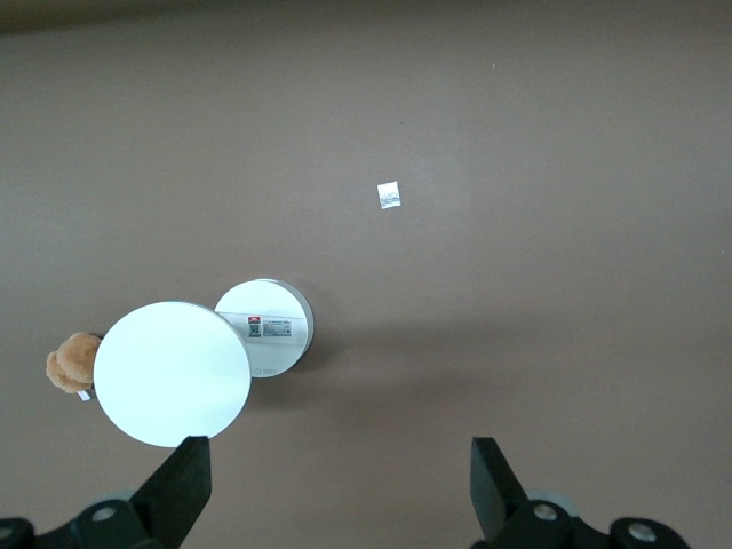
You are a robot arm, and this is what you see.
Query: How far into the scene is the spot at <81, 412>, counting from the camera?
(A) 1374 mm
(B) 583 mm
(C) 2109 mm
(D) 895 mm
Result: B
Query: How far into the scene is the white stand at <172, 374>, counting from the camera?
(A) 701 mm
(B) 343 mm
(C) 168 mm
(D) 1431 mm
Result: B
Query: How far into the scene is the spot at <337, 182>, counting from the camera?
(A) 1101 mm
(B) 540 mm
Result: B
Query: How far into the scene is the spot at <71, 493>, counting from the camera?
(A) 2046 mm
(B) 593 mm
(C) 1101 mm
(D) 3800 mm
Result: B
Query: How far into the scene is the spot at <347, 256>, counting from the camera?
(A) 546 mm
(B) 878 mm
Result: A
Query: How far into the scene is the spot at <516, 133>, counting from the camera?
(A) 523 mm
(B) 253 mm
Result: A
